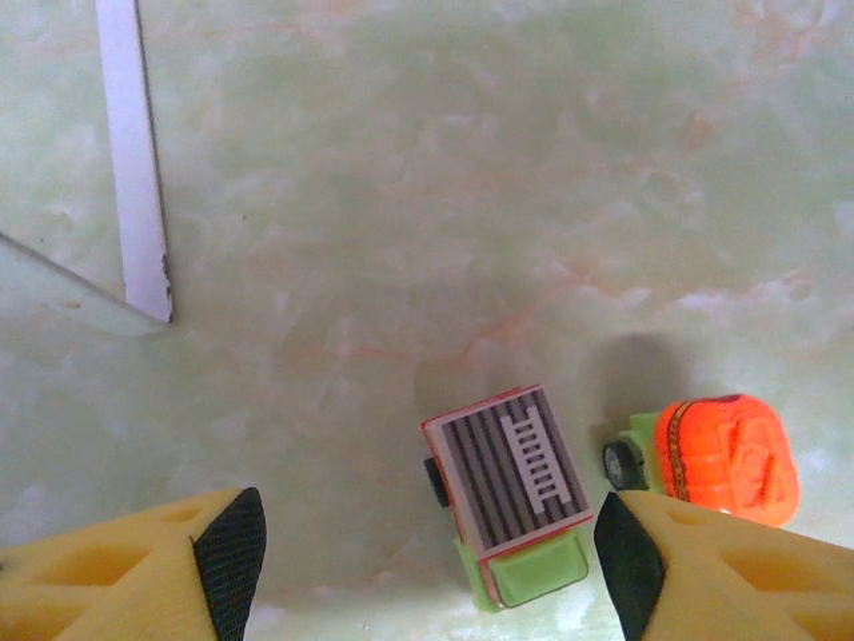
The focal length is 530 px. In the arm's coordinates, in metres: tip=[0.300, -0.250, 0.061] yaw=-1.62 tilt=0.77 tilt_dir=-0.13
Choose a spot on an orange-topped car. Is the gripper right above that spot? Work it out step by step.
Orange-topped car: pixel (710, 461)
Where the gripper would land: (423, 477)
Error right in the image: about 0.060 m
Error up in the image: about 0.005 m
Image right, in the arm's axes = (cos(yaw), sin(yaw)) = (cos(-1.62), sin(-1.62)) = (-0.049, -0.999)
Image up, in the arm's axes = (-sin(yaw), cos(yaw)) = (0.999, -0.049)
Move = error right * image right + error up * image up = 0.060 * (-0.049, -0.999) + 0.005 * (0.999, -0.049) = (0.002, -0.060) m
Target = tip + move = (0.300, -0.250) + (0.002, -0.060) = (0.302, -0.310) m
Distance to move = sqrt(0.002^2 + (-0.060)^2) = 0.060 m
Lined up (within 0.02 m)? 0.060 >= 0.02, so no
